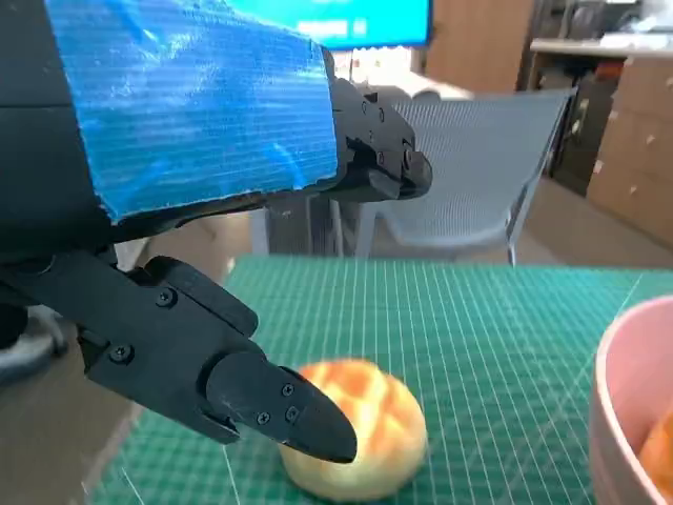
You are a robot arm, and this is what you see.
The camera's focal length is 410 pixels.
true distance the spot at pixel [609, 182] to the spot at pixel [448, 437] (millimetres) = 2608
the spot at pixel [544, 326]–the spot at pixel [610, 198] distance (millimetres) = 2445
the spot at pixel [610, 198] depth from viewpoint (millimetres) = 2309
